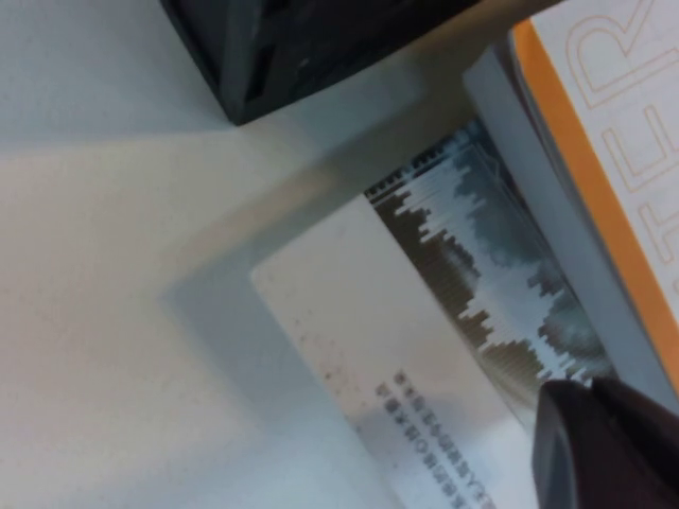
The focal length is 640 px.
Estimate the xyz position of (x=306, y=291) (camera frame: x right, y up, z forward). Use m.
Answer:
(-0.006, -0.006, 0.134)

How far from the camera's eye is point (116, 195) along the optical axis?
139mm

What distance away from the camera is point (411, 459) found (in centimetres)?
13.6

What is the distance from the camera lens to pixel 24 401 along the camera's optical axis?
0.13m

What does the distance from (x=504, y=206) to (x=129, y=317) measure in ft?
0.28

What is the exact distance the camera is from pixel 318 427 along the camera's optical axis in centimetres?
14.0

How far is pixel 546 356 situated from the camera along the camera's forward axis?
14.1 cm

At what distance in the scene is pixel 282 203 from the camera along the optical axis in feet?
0.48

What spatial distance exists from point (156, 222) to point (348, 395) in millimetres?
56

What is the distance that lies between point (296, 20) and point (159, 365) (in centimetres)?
7.6

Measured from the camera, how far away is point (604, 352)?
0.472 feet

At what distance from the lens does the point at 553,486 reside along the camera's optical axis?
0.10m

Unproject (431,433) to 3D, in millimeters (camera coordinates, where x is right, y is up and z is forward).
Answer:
(20, -36, 136)

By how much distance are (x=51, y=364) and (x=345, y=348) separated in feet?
0.20

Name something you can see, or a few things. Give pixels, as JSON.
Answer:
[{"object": "orange cover", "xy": [615, 127]}]
